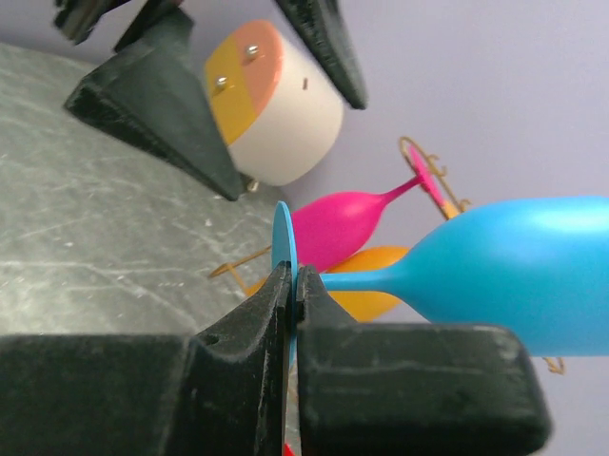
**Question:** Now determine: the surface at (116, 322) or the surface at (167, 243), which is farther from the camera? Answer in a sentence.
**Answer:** From the camera's viewpoint, the farther of the surface at (116, 322) and the surface at (167, 243) is the surface at (167, 243).

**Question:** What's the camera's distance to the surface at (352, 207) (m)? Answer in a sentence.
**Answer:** Measured from the camera, the surface at (352, 207) is 0.417 m away.

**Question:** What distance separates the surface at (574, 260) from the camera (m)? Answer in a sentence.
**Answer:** The surface at (574, 260) appears at a camera distance of 0.156 m.

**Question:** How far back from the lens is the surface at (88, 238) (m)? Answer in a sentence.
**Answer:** The distance between the camera and the surface at (88, 238) comes out to 0.446 m.

